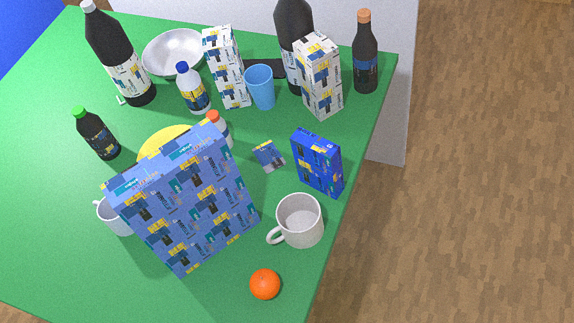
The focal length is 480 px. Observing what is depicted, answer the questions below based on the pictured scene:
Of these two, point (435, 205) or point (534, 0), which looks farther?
point (534, 0)

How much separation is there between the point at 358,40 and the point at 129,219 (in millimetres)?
637

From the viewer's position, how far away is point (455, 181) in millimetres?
1941

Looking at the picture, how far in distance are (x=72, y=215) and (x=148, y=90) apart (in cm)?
37.9

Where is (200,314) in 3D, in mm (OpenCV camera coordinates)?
(-173, 306, 959)

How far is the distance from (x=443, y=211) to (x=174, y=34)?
1199 mm

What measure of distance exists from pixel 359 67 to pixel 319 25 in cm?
44.8

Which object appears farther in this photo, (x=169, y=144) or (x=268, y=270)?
(x=268, y=270)

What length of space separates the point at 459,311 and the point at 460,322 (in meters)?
0.037

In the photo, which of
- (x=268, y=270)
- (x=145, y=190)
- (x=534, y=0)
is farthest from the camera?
(x=534, y=0)

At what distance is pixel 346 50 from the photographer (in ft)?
4.298

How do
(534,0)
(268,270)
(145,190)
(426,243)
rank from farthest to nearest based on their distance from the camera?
(534,0) → (426,243) → (268,270) → (145,190)

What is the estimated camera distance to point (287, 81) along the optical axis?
1231mm

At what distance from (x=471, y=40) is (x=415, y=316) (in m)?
1.404

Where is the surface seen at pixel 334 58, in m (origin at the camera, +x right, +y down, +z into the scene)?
(0.104, -0.225, 1.048)

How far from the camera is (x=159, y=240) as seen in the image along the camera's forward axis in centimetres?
87.4

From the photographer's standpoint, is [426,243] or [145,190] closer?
[145,190]

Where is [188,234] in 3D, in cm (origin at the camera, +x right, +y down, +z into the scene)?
(-19.0, 14.1, 91.8)

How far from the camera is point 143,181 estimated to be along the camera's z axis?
769 mm

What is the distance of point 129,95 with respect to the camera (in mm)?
1270

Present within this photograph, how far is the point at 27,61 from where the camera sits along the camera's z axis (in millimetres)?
1497

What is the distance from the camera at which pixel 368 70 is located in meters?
1.143

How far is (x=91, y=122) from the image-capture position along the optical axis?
44.10 inches
